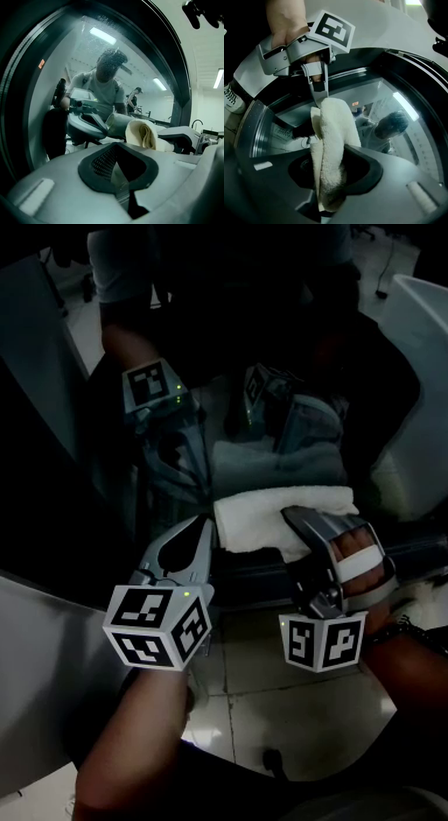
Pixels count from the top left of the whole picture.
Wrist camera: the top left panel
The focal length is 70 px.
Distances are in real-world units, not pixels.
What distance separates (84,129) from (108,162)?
0.080 meters

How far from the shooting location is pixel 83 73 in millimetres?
450

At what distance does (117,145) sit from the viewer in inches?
3.93

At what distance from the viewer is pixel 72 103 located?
18.1 centimetres

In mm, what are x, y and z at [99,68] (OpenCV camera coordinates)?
(-95, -323, 433)

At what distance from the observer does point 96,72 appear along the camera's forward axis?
466mm

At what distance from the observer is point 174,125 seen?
456mm

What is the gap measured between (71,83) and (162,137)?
0.567 metres

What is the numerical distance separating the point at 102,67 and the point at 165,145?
532 millimetres

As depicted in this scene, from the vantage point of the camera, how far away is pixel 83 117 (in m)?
0.177

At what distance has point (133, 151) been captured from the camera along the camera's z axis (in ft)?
0.245

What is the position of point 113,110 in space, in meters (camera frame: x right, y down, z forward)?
(0.010, -0.010, 0.622)

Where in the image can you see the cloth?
[145,133]

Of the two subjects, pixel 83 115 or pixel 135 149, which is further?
pixel 83 115

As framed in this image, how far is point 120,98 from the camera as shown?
0.598 metres

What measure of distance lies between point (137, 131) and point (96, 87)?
48.9 cm

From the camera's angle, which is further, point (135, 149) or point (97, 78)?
point (97, 78)

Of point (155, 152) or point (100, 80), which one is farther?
point (100, 80)
